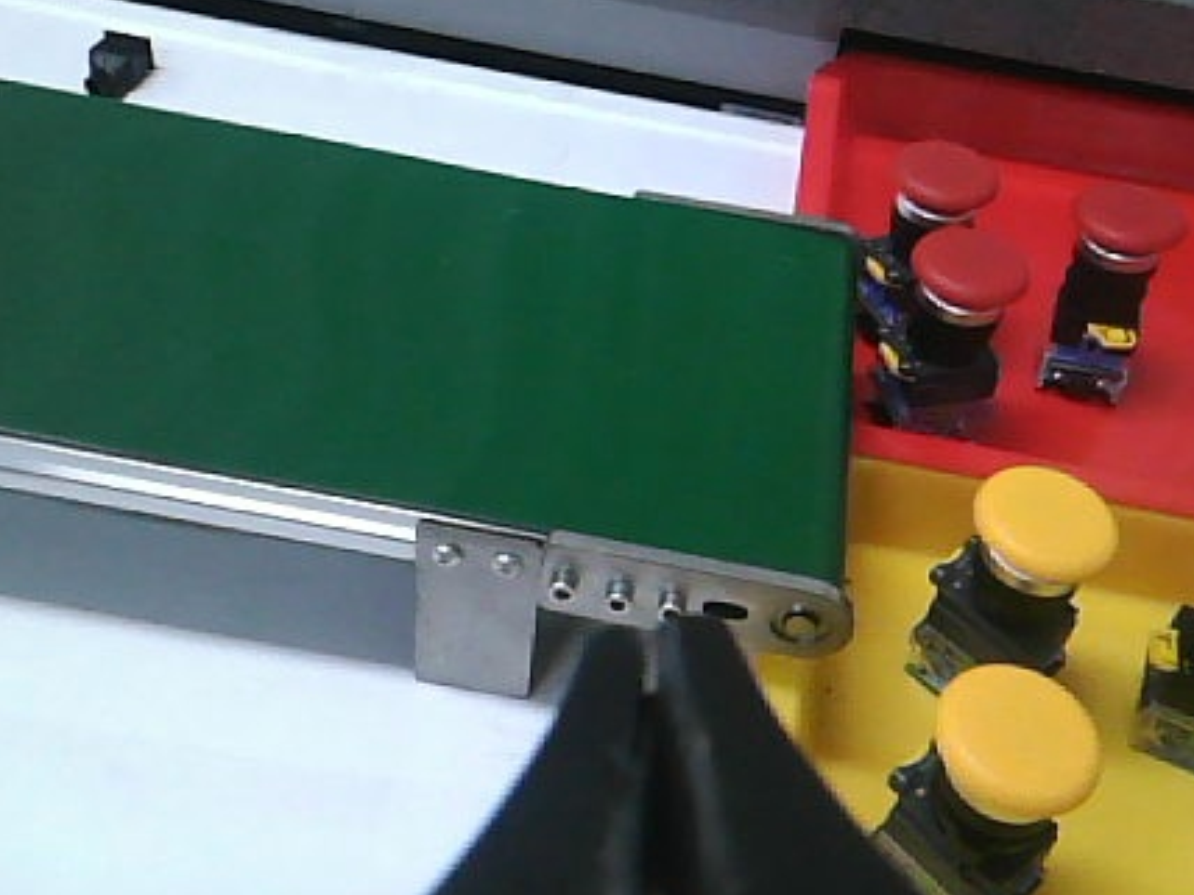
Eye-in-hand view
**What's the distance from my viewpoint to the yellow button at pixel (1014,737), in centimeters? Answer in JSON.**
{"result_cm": 31}

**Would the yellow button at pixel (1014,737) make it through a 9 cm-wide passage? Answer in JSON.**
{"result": true}

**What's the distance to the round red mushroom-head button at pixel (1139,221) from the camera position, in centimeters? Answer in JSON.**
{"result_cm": 47}

